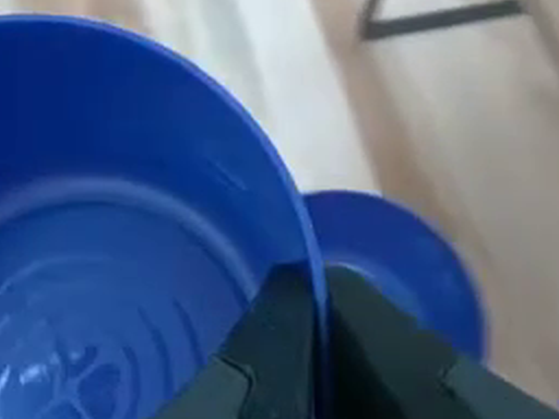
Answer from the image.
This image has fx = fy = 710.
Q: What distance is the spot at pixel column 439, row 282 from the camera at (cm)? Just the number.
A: 32.0
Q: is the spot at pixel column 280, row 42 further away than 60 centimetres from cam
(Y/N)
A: N
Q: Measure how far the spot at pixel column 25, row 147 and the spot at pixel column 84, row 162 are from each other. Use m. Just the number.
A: 0.012
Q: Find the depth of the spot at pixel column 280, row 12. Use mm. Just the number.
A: 411
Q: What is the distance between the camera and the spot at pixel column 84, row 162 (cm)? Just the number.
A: 13.9
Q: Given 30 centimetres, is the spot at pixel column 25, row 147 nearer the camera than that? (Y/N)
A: Y
